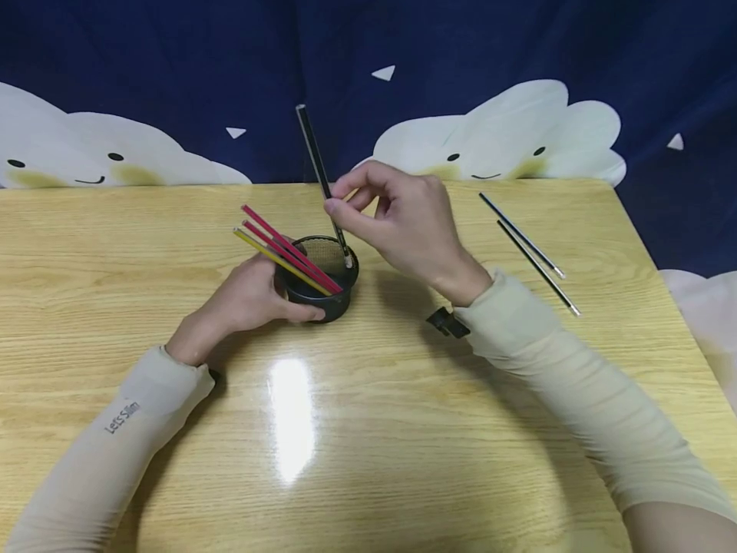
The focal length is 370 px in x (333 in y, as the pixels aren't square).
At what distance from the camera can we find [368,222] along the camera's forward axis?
296 millimetres

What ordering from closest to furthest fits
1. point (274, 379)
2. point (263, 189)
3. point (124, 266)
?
point (274, 379) < point (124, 266) < point (263, 189)

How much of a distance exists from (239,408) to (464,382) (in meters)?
0.267

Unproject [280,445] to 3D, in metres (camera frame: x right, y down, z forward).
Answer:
(-0.097, 0.207, 0.398)

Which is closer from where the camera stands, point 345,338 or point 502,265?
point 345,338

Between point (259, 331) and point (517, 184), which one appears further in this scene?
point (517, 184)

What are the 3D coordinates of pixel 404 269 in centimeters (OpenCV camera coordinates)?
(2.9, -0.6, 30.1)

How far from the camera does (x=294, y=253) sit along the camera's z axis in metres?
0.408

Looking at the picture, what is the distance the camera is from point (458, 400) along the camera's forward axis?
44.4cm

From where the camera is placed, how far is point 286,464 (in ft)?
1.276

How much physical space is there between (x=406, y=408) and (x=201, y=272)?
33.1 cm

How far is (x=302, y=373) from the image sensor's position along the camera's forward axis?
436 millimetres

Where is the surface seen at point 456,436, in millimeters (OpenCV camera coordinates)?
(98, 199, 425)

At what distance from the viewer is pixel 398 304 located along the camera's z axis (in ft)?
1.637

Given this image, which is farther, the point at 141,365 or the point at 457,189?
the point at 457,189

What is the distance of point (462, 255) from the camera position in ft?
1.008

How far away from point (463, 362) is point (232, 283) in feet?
0.969

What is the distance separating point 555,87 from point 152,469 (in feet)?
2.149

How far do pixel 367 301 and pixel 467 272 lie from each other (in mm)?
211

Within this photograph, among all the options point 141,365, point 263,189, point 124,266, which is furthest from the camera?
point 263,189

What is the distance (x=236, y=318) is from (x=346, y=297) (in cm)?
15.6

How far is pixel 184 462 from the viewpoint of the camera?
37.8cm

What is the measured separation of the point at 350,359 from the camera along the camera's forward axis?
0.451 m
